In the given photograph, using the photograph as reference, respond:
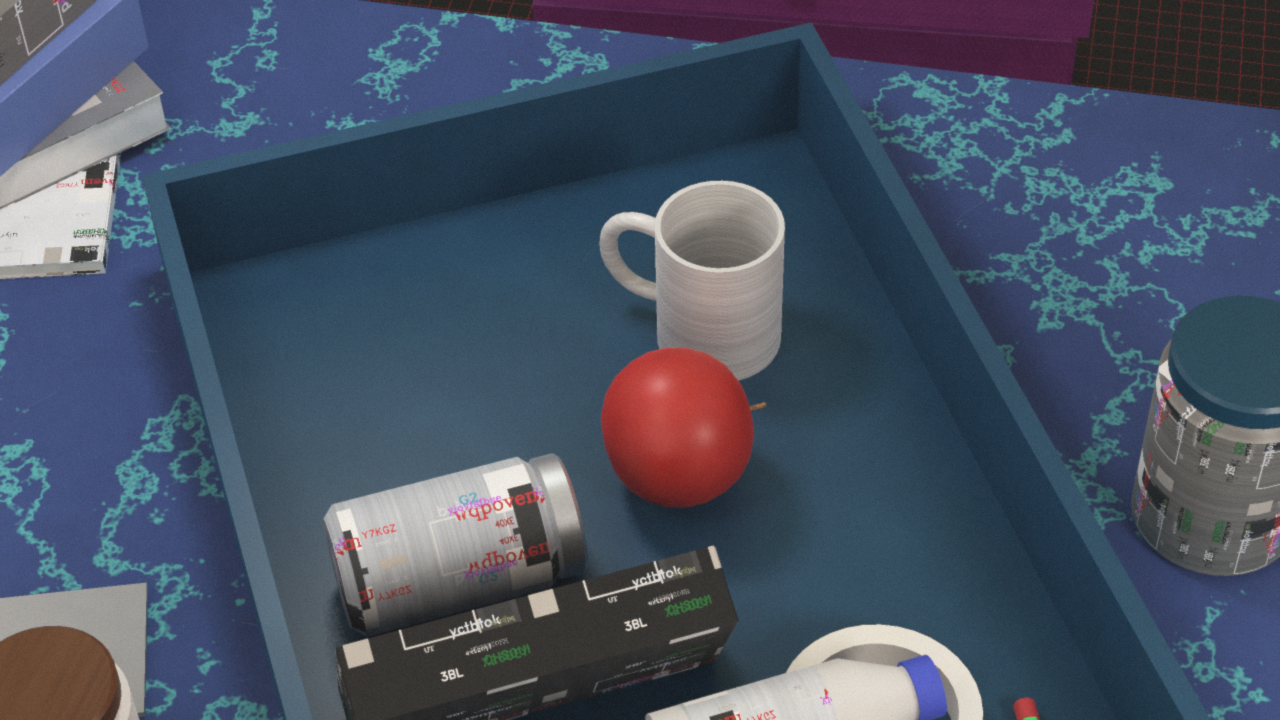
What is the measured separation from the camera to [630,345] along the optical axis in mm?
1365

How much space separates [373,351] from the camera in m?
1.36

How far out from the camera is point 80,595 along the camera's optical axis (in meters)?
1.25

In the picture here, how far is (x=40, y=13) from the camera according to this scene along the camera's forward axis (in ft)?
4.60

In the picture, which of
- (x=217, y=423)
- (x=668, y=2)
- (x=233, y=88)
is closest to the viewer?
(x=217, y=423)

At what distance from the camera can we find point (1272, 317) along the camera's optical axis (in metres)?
1.20

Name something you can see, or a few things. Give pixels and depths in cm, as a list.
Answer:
- box (544, 646): 112.7 cm

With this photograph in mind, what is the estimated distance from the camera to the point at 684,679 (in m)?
1.21

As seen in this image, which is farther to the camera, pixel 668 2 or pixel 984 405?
pixel 668 2

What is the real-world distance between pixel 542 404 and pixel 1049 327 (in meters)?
0.29

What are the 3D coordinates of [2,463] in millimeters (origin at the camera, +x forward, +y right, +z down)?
(1320, -346, 56)

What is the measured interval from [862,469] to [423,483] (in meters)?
0.24

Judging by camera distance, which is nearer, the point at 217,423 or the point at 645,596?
the point at 645,596

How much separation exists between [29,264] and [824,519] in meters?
0.49

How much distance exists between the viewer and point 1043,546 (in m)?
1.23

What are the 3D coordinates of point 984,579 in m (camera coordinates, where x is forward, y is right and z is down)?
(1.250, 0.177, 0.113)

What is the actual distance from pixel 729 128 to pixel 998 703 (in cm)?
42.4

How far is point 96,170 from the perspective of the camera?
1458 millimetres
